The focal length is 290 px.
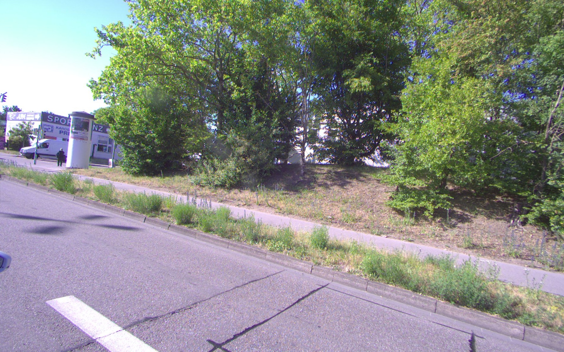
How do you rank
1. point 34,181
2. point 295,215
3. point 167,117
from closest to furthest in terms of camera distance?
point 295,215 → point 34,181 → point 167,117

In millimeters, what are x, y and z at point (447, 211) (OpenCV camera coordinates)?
(5646, 909, 9946)

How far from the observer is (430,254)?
23.1 ft

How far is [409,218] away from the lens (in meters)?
9.61

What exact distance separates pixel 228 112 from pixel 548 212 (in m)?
14.2

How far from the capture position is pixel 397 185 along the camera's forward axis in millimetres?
10545

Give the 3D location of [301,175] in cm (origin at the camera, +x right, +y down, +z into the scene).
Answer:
(89, -41, 1437)

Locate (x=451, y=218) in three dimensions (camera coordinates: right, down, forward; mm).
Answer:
(5469, 1105, 9443)

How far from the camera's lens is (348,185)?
505 inches

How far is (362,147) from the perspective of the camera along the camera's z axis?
589 inches

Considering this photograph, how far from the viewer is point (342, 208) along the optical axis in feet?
35.8

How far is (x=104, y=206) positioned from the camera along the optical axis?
8918mm

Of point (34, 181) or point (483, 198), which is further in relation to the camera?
point (34, 181)

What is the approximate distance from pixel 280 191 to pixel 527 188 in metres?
8.63

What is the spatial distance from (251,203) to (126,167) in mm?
10259

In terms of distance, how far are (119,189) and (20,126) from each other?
42.1 metres

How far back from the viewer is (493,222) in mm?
9028

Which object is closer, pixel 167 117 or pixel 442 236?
pixel 442 236

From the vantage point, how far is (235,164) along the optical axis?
45.6ft

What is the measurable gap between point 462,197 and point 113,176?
1804 centimetres

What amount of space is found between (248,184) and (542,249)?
1077 centimetres

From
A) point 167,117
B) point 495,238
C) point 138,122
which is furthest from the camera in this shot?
point 167,117

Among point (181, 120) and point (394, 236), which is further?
point (181, 120)
